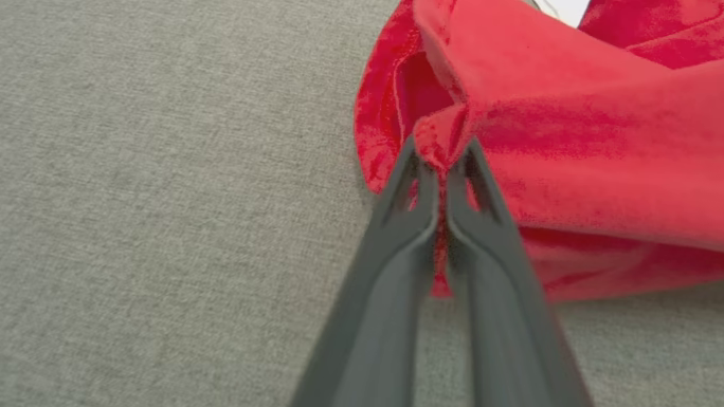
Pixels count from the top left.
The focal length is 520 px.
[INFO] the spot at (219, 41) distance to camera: 24 centimetres
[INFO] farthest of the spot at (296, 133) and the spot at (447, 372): The spot at (296, 133)
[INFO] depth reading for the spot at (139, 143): 20 centimetres
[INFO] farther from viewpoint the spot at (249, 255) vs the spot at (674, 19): The spot at (674, 19)
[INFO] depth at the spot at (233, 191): 19 centimetres
